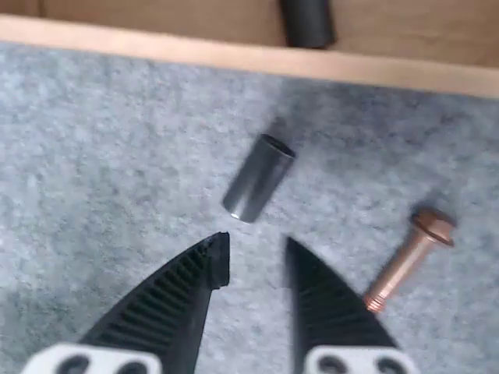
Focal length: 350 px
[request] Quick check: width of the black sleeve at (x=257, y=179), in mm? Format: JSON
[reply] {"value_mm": 17}
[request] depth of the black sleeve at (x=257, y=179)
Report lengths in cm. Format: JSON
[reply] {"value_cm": 14.0}
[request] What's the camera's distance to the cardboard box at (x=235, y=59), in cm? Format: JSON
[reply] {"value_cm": 7.6}
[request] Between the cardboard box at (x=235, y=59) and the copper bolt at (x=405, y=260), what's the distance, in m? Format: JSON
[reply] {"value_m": 0.119}
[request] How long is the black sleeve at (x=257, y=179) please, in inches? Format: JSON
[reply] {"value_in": 1.5}
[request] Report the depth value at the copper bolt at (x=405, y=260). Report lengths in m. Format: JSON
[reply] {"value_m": 0.153}
